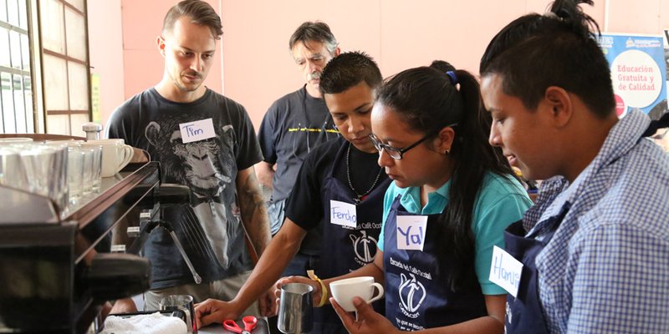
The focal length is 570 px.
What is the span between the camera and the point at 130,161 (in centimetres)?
146

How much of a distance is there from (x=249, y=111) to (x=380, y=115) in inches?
124

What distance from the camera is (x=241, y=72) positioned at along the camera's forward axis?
14.7 feet

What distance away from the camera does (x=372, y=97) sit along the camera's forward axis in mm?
1865

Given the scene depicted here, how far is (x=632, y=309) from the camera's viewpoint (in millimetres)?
742

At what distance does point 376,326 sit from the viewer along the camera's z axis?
4.50 feet

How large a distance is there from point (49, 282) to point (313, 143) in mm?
2375

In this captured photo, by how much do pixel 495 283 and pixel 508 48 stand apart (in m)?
0.50

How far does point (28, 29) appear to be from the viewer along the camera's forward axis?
2.18m

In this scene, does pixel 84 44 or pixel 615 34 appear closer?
pixel 84 44

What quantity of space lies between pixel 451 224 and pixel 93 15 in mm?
2817

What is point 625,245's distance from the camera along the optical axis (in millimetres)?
747

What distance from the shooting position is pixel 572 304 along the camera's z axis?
2.75 ft

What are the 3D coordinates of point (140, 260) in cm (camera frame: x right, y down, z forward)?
(-25, 12, 74)

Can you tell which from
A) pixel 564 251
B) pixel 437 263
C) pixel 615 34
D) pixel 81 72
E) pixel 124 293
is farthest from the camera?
pixel 615 34

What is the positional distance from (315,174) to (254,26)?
2796mm

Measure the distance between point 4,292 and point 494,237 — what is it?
3.25 ft

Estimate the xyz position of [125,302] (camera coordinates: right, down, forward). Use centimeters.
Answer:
(-57, 37, 155)

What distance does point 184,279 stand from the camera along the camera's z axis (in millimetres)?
2178

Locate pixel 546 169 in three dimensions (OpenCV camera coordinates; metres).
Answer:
(0.37, 0.00, 0.99)

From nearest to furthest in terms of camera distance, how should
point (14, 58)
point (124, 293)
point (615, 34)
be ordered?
point (124, 293), point (14, 58), point (615, 34)

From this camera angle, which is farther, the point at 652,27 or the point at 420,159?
the point at 652,27
